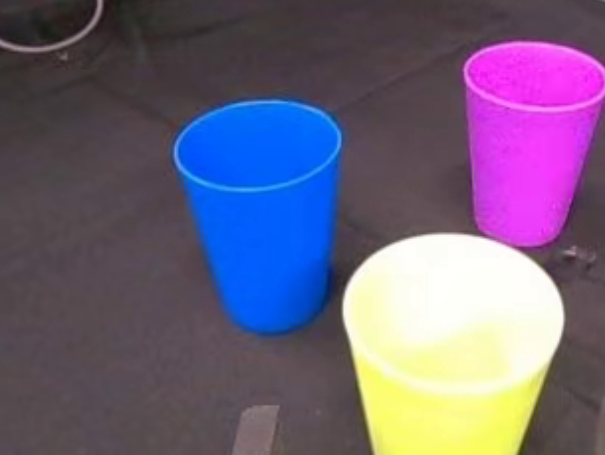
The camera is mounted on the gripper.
### what depth is pixel (x=70, y=130) at
47.7 centimetres.

### Pixel (x=282, y=338) or pixel (x=449, y=183), which one's closer?
Pixel (x=282, y=338).

### Need depth of pixel (x=475, y=346) from the camera.
26.3 centimetres.

### Looking at this photo, what's the depth of pixel (x=556, y=58)?
35.6 centimetres.

### Say the depth of pixel (x=544, y=50).
35.7 centimetres.

